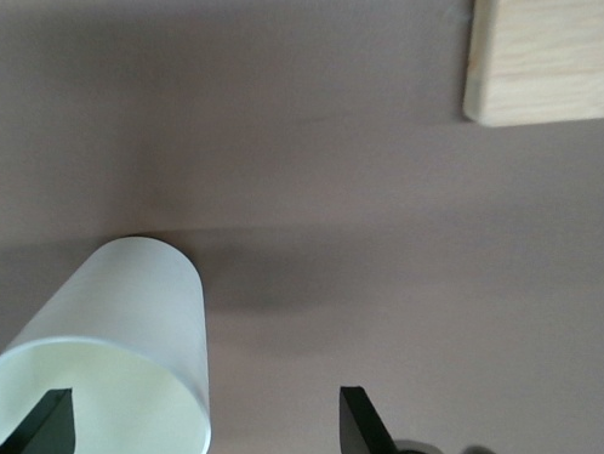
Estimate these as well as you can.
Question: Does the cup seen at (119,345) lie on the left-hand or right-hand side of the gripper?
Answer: left

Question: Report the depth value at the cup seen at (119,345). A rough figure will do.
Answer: 14 centimetres

